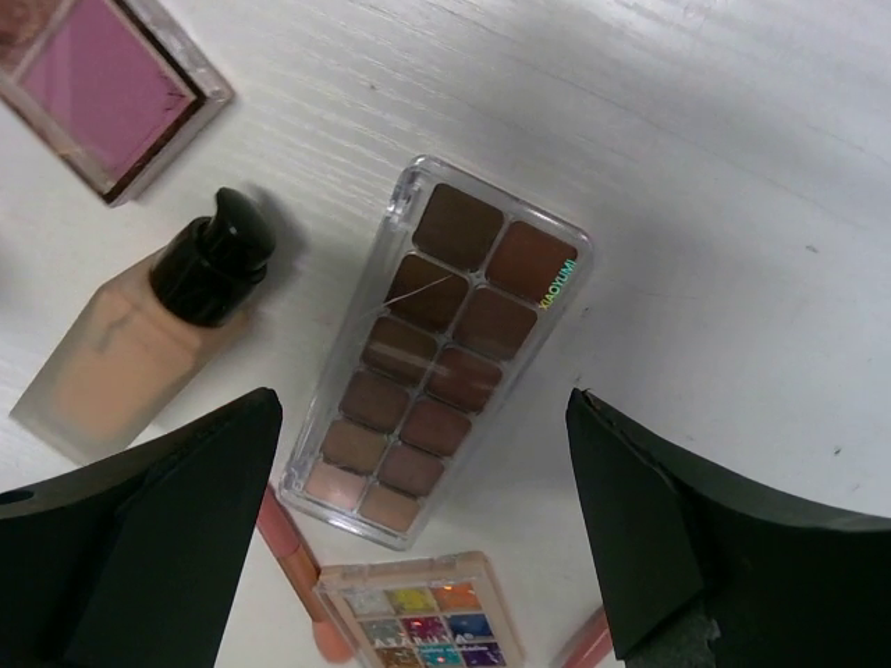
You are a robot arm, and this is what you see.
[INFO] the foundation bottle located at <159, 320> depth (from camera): 138 mm.
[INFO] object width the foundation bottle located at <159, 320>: 31 mm.
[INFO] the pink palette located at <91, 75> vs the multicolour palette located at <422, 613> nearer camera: The pink palette.
